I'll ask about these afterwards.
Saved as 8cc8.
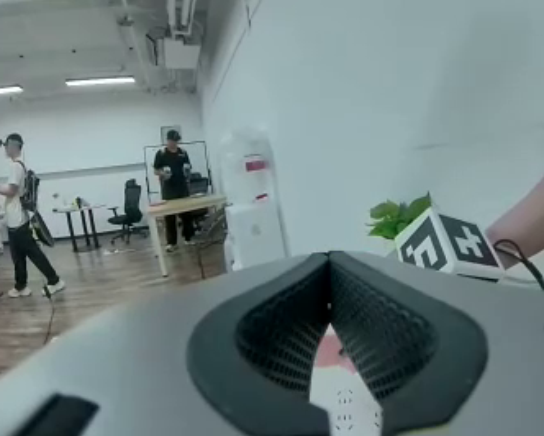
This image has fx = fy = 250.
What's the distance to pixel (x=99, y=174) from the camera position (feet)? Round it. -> Approx. 15 feet.
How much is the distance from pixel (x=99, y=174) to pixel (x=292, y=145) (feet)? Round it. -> Approx. 16 feet.
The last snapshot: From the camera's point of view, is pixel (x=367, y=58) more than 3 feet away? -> No.
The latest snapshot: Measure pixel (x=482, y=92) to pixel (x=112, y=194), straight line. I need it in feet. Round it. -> Approx. 19 feet.
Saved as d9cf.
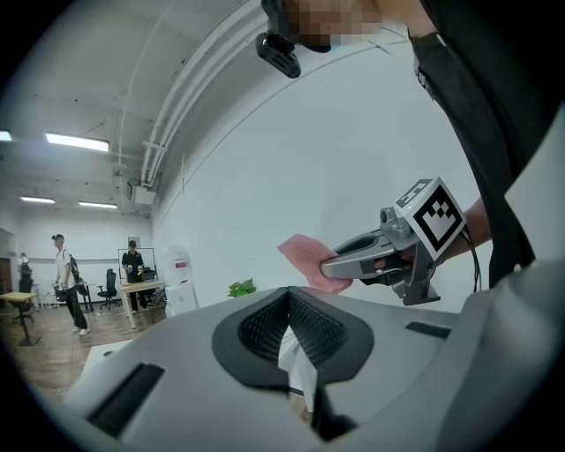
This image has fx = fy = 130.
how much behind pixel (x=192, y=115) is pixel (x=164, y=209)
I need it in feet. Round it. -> Approx. 2 feet.
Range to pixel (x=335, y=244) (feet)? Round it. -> Approx. 2 feet.
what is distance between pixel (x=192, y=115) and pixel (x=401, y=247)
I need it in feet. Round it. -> Approx. 10 feet.
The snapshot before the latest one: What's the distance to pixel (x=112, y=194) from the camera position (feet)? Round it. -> Approx. 16 feet.
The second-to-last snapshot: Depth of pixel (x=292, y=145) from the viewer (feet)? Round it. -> Approx. 4 feet.
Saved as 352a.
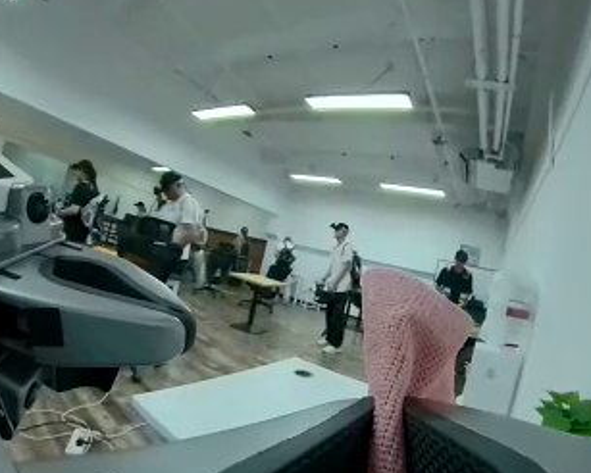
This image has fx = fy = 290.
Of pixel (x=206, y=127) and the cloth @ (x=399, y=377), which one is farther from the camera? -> Pixel (x=206, y=127).
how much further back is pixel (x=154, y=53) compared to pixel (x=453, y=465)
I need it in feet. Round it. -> Approx. 14 feet.
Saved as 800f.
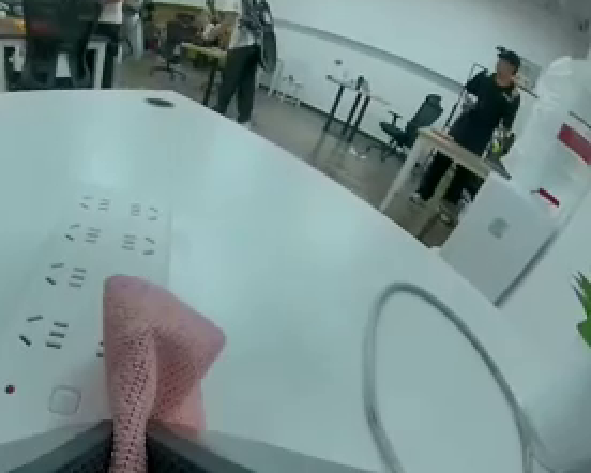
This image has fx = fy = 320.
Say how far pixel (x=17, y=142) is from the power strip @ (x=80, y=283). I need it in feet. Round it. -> Approx. 1 foot.
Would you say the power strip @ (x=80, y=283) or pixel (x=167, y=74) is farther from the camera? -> Pixel (x=167, y=74).
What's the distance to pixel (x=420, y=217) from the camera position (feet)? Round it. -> Approx. 11 feet.
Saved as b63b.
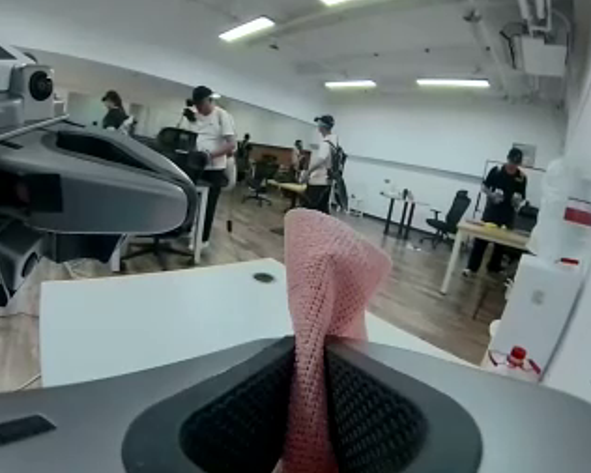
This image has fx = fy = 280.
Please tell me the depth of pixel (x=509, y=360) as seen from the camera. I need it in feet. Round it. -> Approx. 3 feet.
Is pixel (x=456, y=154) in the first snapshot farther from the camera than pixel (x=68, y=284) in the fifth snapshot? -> No.
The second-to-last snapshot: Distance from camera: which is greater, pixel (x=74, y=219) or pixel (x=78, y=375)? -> Pixel (x=74, y=219).
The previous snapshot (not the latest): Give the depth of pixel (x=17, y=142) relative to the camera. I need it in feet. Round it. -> Approx. 1 foot.
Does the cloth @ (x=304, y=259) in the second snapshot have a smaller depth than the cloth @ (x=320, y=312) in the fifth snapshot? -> No.
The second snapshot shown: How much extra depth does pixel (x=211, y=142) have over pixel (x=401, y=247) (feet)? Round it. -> Approx. 4 feet.
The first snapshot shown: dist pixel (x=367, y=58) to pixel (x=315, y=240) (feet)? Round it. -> Approx. 3 feet.
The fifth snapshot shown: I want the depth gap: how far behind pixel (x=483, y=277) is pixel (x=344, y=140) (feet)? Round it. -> Approx. 9 feet.
